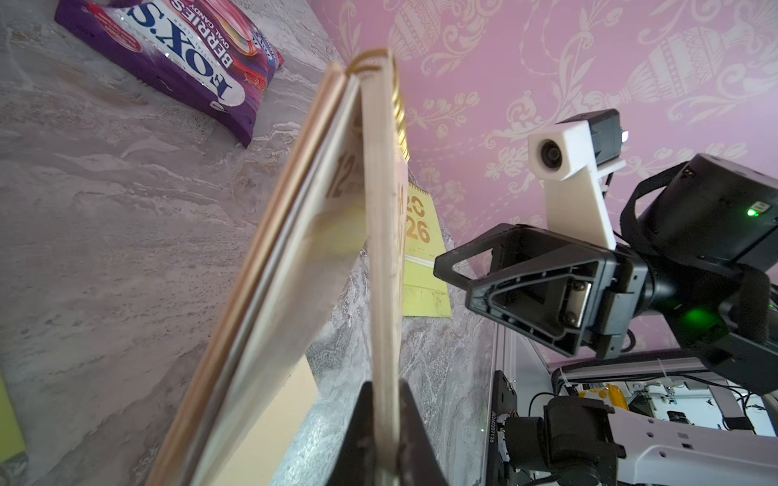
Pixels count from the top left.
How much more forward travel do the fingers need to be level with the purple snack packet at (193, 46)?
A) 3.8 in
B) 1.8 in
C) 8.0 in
C
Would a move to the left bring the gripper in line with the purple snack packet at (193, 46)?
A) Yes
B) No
A
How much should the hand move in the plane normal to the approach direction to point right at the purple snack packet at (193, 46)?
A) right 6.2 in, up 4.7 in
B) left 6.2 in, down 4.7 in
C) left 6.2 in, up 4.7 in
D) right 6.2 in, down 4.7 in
C
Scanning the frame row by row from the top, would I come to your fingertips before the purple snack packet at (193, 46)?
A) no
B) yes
A
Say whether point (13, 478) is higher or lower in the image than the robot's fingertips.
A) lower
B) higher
A
